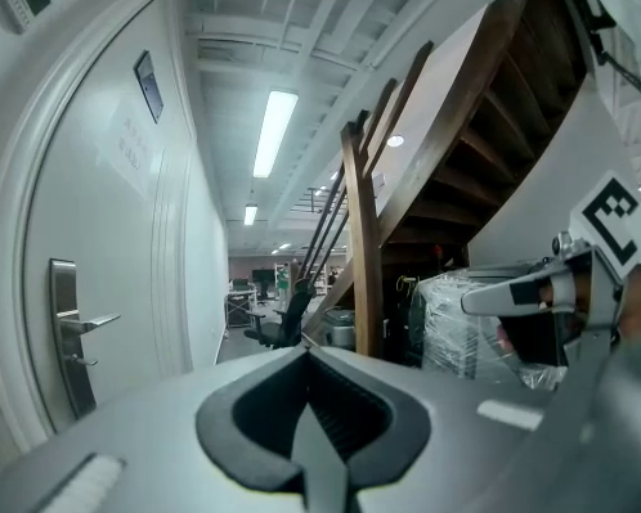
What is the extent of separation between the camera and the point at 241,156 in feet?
6.742

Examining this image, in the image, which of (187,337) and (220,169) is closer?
(187,337)

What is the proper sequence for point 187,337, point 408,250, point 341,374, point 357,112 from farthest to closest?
1. point 408,250
2. point 357,112
3. point 187,337
4. point 341,374

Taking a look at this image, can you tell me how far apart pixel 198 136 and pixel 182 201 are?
2.346 feet

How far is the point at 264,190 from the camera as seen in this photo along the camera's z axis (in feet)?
9.951

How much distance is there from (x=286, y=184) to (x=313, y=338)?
2.342 metres

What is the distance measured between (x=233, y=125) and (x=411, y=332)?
2248mm

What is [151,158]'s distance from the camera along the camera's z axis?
1.779ft

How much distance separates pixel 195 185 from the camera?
1303 millimetres

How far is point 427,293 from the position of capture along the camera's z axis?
96.9cm

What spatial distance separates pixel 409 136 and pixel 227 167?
90.91 inches

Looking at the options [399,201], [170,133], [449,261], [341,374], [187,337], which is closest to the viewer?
[341,374]

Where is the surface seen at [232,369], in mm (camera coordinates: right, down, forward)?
(-38, 50, 73)

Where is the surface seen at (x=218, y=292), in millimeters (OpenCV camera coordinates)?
(-1488, 530, 2594)

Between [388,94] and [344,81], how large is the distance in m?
0.395

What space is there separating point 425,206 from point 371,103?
0.857 m

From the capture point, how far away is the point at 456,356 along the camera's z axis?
2.518ft

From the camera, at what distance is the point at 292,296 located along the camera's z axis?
73.35 inches

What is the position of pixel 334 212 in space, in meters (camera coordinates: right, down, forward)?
(0.129, -0.413, 1.808)

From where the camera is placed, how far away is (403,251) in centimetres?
158.5

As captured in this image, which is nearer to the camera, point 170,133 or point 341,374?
point 341,374

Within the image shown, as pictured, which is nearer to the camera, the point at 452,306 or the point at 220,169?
the point at 452,306

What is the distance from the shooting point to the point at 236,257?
3834 mm
